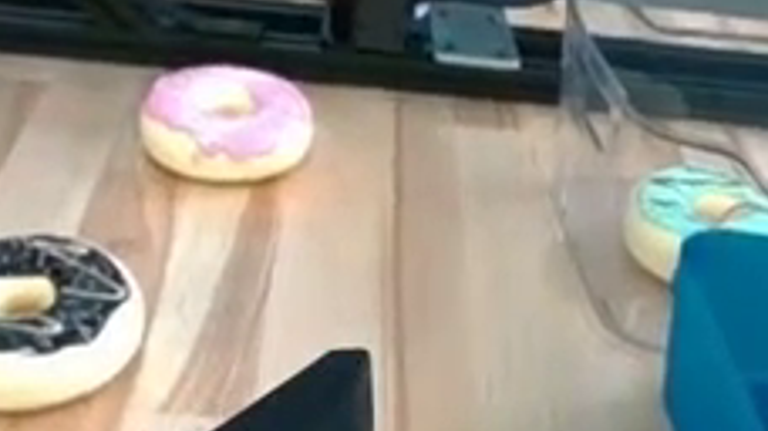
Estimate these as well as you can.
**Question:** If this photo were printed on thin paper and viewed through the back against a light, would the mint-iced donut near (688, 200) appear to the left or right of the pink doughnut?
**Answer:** left

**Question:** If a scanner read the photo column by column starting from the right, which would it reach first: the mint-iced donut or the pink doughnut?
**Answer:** the mint-iced donut

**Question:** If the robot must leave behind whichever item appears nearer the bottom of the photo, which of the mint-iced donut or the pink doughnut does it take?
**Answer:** the pink doughnut

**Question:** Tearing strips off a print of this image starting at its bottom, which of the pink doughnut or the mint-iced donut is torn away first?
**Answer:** the mint-iced donut

